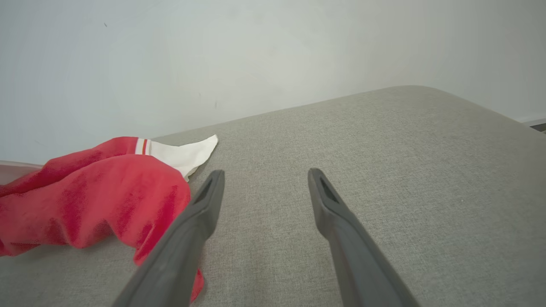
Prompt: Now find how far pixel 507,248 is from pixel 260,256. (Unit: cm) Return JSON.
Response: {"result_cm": 18.4}

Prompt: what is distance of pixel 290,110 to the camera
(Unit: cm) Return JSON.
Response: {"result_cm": 41.8}

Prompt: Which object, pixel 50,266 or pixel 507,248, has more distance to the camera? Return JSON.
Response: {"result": "pixel 50,266"}

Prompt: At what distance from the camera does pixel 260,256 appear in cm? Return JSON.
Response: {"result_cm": 17.6}

